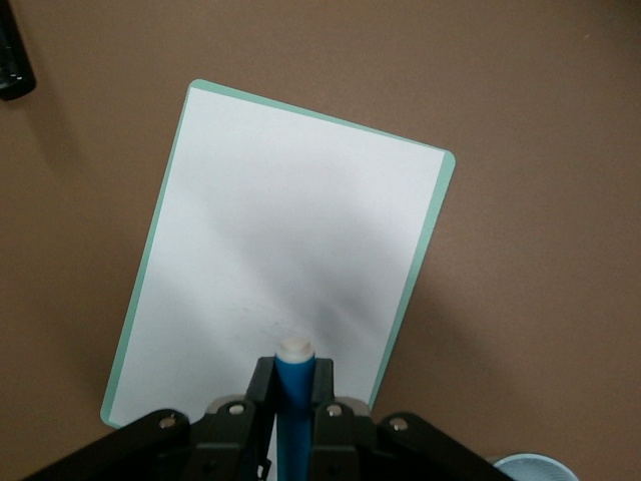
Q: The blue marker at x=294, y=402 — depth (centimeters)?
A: 14.6
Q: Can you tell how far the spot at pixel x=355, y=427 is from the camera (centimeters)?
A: 11.2
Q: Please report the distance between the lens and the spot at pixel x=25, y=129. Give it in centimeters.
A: 34.0
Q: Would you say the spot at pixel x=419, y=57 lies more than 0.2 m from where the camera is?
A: Yes
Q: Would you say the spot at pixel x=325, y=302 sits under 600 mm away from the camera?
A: Yes
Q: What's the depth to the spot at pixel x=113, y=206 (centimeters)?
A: 33.2
